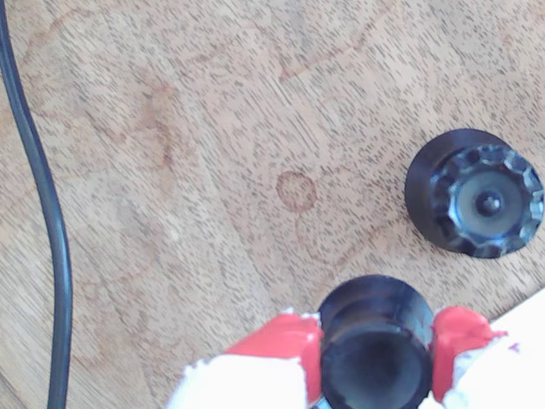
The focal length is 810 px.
The range from the camera to the spot at pixel 266,72 is 0.163m.
The range from the camera to the spot at pixel 201,241 is 0.167m.
The depth of the spot at pixel 415,237 is 0.160m.
Between the spot at pixel 201,241 and the spot at pixel 83,220, the distance is 0.028m.
